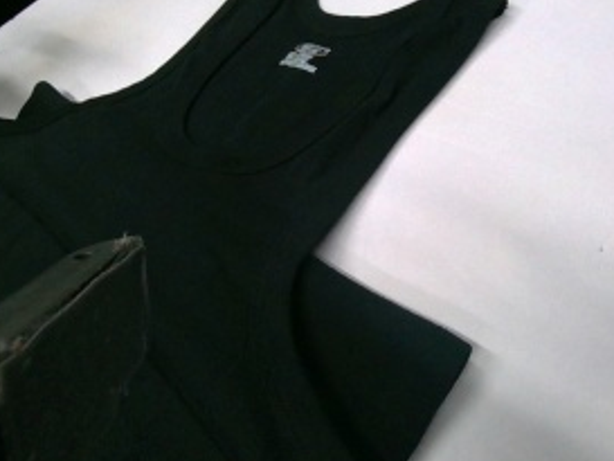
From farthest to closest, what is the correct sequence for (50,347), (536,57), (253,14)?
(253,14) → (536,57) → (50,347)

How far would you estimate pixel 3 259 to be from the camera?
0.974 feet

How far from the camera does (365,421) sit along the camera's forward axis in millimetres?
169

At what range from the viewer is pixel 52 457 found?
0.064 m

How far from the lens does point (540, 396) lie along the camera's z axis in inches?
6.10

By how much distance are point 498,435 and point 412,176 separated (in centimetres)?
11.4

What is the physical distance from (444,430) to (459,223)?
82 millimetres

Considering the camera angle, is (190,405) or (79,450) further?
(190,405)

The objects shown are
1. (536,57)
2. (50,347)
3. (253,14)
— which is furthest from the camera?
(253,14)

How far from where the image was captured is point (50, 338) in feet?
0.208

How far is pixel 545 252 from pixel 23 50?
0.495 meters

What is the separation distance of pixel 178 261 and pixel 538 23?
223mm

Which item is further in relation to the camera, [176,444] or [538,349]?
[176,444]

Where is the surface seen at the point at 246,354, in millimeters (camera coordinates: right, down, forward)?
(-23, 48, 195)

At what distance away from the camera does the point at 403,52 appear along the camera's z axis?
26.8cm

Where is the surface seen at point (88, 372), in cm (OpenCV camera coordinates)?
(-3.1, 2.0, 7.2)

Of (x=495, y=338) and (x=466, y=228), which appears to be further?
(x=466, y=228)

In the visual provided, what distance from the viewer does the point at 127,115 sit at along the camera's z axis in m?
0.331

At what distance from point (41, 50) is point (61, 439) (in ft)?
1.588

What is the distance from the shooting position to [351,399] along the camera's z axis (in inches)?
6.84

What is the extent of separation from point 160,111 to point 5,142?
0.126 m

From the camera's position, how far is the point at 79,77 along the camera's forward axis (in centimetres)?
39.8

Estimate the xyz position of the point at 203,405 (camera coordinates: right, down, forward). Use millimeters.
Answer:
(-39, 66, 189)
